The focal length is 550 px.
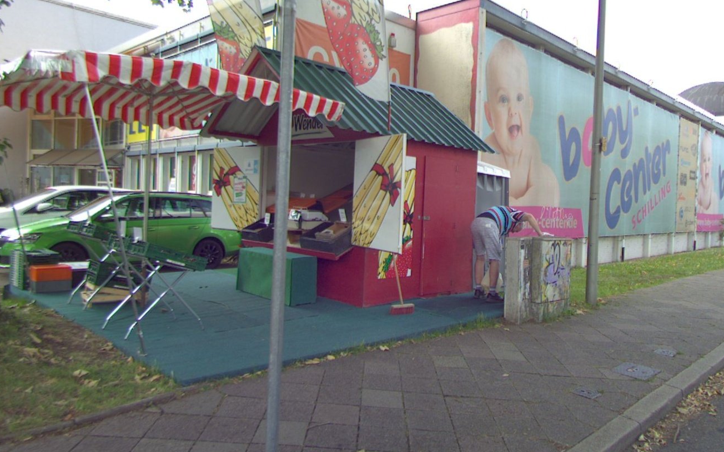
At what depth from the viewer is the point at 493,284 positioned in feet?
24.0

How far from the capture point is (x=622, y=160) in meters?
22.3

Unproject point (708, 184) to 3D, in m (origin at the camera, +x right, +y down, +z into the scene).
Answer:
(20.71, -2.40, 31.92)

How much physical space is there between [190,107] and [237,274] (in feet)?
7.69

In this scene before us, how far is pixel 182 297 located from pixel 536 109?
13.7 metres

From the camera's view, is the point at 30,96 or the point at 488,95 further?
the point at 488,95

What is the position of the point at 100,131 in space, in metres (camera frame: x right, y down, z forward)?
(-1.86, -0.65, 4.02)

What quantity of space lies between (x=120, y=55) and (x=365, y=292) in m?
3.70

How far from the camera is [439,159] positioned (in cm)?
743

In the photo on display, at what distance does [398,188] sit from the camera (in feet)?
21.7

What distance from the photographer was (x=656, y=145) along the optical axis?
2526 centimetres

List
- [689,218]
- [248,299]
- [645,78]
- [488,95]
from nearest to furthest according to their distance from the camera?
[248,299] → [488,95] → [645,78] → [689,218]

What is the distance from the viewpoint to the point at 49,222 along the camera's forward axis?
9.50 metres

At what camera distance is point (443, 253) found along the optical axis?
7.61 meters

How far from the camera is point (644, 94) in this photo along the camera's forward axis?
24420mm

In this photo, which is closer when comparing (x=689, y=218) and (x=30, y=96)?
(x=30, y=96)

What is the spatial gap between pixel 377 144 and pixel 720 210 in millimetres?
36033

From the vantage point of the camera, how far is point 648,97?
25.0 m

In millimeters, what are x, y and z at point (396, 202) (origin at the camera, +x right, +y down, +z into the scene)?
(431, -280, 6859)

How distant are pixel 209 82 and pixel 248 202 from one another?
392 cm

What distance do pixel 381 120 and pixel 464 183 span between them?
1764 mm

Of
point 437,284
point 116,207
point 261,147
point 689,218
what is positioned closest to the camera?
point 116,207

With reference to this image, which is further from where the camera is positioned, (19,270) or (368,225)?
(19,270)
